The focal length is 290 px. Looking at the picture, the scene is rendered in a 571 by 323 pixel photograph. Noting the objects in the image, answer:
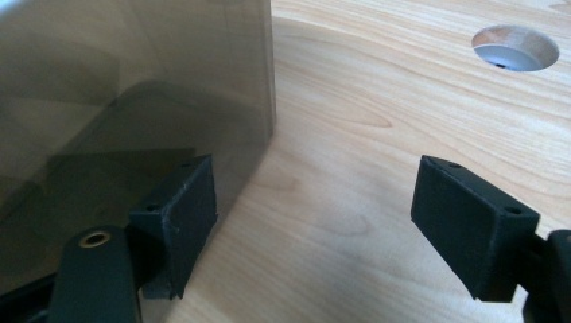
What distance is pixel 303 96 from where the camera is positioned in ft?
0.622

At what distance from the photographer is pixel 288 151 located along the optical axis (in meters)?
0.167

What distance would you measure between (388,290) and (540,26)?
0.216m

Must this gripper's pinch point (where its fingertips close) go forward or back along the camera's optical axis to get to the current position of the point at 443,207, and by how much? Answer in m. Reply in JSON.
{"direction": "back", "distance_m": 0.027}

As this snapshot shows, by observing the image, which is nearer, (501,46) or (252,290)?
(252,290)

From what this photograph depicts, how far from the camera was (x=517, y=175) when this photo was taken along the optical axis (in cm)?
14.4

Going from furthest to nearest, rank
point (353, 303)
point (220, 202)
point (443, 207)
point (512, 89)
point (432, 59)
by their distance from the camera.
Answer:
point (432, 59), point (512, 89), point (220, 202), point (353, 303), point (443, 207)

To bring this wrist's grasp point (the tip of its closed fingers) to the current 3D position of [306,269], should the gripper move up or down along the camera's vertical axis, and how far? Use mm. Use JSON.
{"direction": "down", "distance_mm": 42}

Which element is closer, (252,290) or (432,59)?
(252,290)

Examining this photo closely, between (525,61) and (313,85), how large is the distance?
152 millimetres

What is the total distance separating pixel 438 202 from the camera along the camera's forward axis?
8.8 centimetres

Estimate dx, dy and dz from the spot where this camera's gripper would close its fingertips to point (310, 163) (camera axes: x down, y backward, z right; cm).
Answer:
(-0.5, -4.9, 0.5)

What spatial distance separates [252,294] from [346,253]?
0.149ft

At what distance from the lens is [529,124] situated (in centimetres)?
16.0

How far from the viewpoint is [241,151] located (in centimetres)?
17.1

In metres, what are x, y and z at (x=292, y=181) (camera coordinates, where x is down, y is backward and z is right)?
(0.011, -0.156, 0.004)

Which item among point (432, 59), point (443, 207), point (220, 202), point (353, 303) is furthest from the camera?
point (432, 59)

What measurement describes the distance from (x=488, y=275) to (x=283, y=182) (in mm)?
101

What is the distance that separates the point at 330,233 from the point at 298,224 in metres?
0.016

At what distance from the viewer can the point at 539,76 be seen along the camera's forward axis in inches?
7.02

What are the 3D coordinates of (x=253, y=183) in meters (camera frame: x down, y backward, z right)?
(0.012, -0.158, -0.017)

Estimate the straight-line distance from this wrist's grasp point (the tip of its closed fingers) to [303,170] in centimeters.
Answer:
4.7

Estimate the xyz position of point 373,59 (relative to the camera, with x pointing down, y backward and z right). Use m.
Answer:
(-0.070, -0.202, 0.061)

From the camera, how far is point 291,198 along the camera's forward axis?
15.1cm

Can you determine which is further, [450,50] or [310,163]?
[450,50]

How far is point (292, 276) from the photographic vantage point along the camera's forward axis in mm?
130

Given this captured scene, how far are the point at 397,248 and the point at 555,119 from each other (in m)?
0.120
